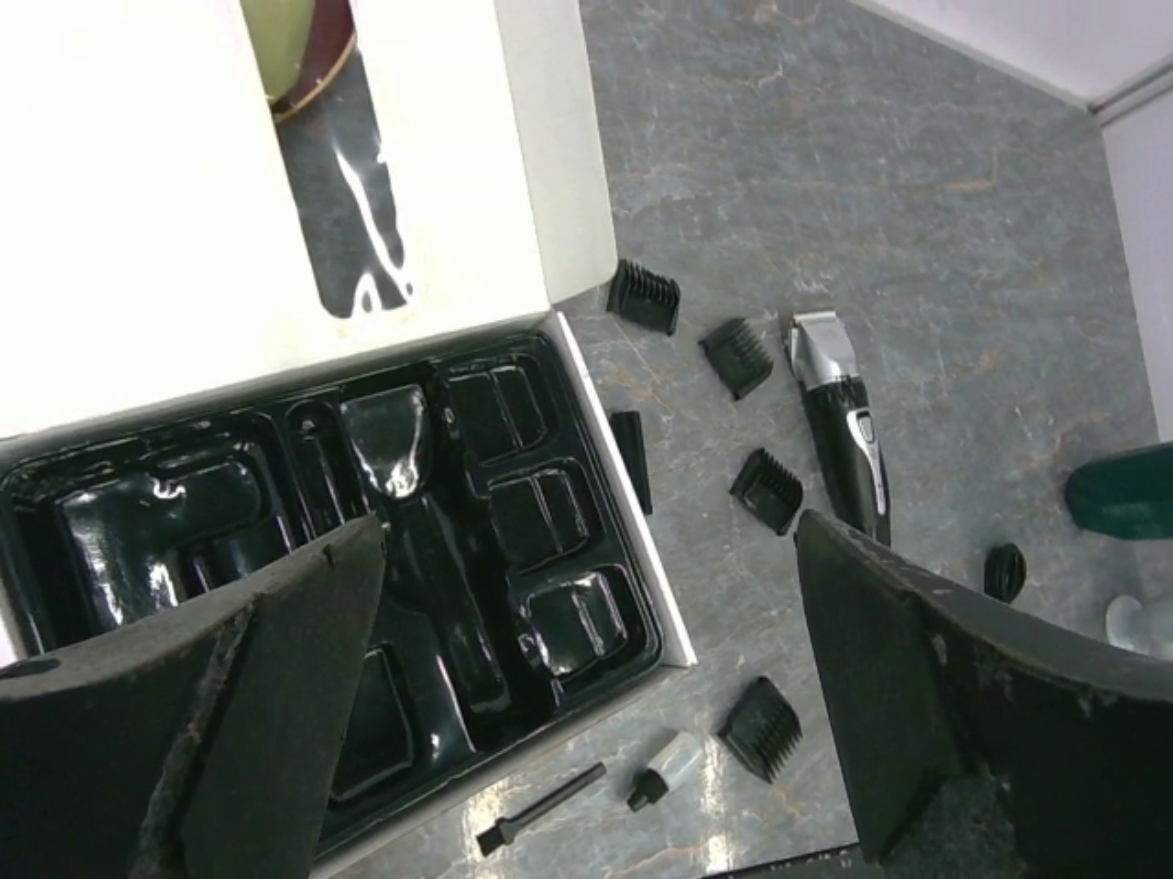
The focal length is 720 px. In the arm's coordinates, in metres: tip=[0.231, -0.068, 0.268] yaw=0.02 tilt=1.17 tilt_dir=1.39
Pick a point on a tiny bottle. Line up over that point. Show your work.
Tiny bottle: at (666, 770)
Spot straight below the gripper: (400, 583)
Offset right in the image ~ 0.163 m
Offset up in the image ~ -0.101 m
Image right, in the arm's axes = (cos(yaw), sin(yaw)) = (cos(0.02), sin(0.02)) = (1.000, 0.020)
Image up, in the arm's axes = (-sin(yaw), cos(yaw)) = (-0.020, 1.000)
Move = offset right * image right + offset up * image up = 0.163 * (1.000, 0.020) + (-0.101) * (-0.020, 1.000) = (0.165, -0.098) m
New position = tip + move = (0.231, -0.068) + (0.165, -0.098) = (0.396, -0.166) m
Distance to move = sqrt(0.165**2 + (-0.098)**2) = 0.192 m
Lined up before moving (within 0.02 m)? 0.192 >= 0.02, so no
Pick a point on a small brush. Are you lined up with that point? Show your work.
Small brush: at (541, 812)
Spot straight below the gripper: (400, 583)
Offset right in the image ~ 0.092 m
Offset up in the image ~ -0.119 m
Image right, in the arm's axes = (cos(yaw), sin(yaw)) = (cos(0.02), sin(0.02)) = (1.000, 0.020)
Image up, in the arm's axes = (-sin(yaw), cos(yaw)) = (-0.020, 1.000)
Move = offset right * image right + offset up * image up = 0.092 * (1.000, 0.020) + (-0.119) * (-0.020, 1.000) = (0.094, -0.117) m
New position = tip + move = (0.231, -0.068) + (0.094, -0.117) = (0.325, -0.185) m
Distance to move = sqrt(0.094**2 + (-0.117)**2) = 0.150 m
Lined up (within 0.02 m)? 0.150 >= 0.02, so no
